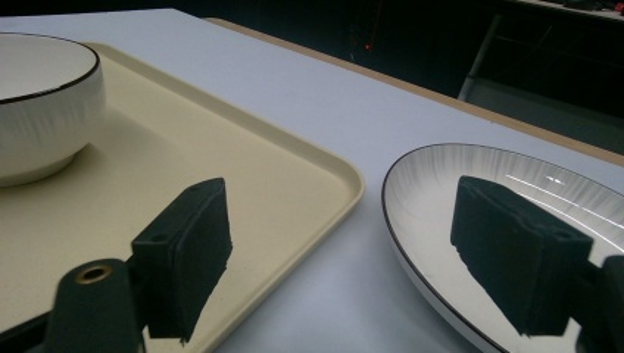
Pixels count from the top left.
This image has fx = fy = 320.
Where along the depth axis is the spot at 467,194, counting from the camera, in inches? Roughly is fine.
4 in
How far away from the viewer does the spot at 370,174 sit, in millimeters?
249 mm
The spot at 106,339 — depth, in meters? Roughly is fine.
0.04 m
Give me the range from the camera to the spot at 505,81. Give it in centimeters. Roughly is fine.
145 cm
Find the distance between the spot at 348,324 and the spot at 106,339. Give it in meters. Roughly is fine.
0.12 m
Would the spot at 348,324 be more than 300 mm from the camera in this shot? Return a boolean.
False
